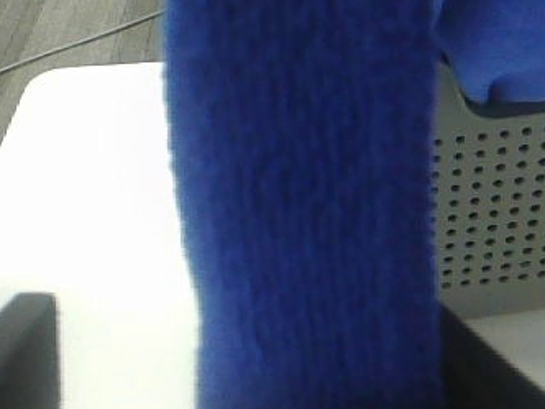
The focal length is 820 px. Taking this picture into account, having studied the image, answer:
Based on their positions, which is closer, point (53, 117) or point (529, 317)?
point (529, 317)

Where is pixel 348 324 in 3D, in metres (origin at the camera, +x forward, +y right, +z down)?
(0.086, 0.008, 0.012)

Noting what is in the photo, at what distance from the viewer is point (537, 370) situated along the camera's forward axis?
45.2cm

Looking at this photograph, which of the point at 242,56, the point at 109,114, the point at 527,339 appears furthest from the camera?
the point at 109,114

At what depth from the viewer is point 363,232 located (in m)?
0.084

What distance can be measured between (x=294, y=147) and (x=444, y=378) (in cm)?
3.2

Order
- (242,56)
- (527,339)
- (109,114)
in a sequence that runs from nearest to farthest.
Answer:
1. (242,56)
2. (527,339)
3. (109,114)

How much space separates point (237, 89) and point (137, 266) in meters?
0.457

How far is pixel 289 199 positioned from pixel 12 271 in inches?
18.95

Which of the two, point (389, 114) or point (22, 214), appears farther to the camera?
point (22, 214)

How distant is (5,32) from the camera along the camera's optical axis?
1.938 metres

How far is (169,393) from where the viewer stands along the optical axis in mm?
456

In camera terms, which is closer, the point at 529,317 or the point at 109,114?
the point at 529,317

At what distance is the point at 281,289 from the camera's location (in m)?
0.086

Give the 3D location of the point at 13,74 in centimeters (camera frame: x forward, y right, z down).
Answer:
(179.9, -58.1, -29.1)

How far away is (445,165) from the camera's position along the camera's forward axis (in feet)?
1.284

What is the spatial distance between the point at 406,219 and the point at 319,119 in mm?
14

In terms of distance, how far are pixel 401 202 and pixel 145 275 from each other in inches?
17.65

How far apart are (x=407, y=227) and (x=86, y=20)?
1975mm

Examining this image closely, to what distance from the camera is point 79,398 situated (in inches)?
18.00

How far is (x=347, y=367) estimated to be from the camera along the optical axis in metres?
0.088

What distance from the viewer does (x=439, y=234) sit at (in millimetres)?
426

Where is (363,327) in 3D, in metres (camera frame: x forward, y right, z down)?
(0.086, 0.009, 0.013)
